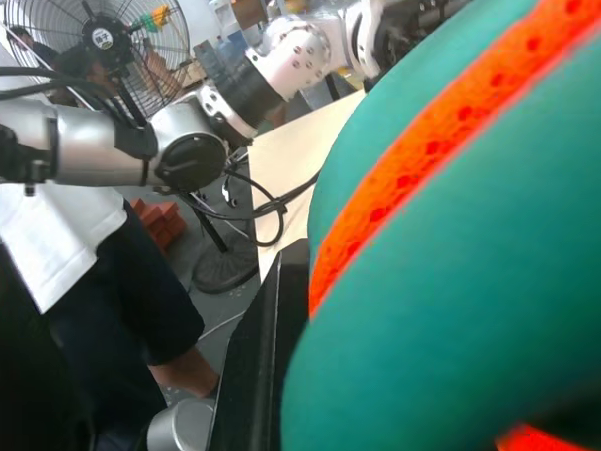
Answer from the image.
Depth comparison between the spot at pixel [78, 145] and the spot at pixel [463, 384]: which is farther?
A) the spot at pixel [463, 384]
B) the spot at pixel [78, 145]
B)
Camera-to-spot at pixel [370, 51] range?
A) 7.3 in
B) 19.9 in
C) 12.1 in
C)
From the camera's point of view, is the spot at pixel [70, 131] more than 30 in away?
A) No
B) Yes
A)
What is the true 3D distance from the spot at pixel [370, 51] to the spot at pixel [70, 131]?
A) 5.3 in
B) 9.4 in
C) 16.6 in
B)
